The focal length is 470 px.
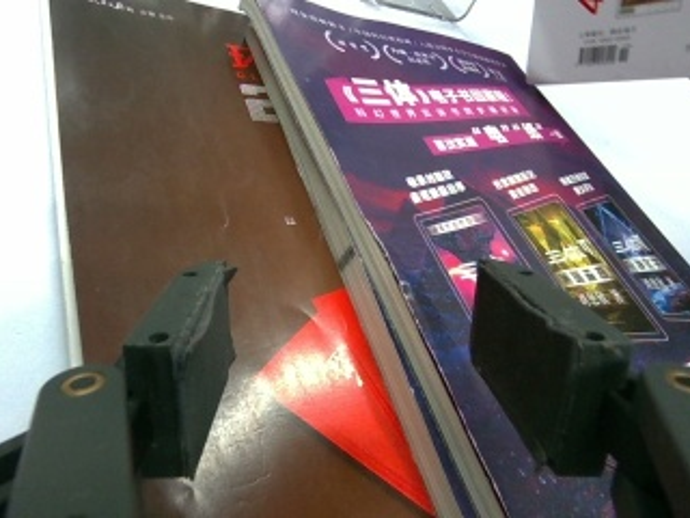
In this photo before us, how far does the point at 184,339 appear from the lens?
65 millimetres

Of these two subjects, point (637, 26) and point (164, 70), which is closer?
point (164, 70)

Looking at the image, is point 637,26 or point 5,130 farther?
point 637,26

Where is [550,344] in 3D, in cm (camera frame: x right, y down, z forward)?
(3.1, 1.3, 7.3)

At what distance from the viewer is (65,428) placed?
5.2 centimetres

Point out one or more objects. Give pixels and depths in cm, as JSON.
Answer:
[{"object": "brown cover", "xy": [171, 184], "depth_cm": 13.8}]

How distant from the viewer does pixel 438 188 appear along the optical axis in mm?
168

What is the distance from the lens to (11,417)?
86 millimetres

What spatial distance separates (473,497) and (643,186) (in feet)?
0.722

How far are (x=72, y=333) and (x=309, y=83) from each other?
0.116 meters

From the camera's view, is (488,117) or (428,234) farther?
(488,117)

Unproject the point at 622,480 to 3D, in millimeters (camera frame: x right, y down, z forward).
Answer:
(38, 30, 66)

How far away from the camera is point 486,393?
0.122 meters

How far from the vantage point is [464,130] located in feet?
0.657

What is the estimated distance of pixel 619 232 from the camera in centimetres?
20.3

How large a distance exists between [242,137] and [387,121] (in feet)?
0.180

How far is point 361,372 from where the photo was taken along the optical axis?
12.7 centimetres

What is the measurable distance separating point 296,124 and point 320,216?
3.8 cm
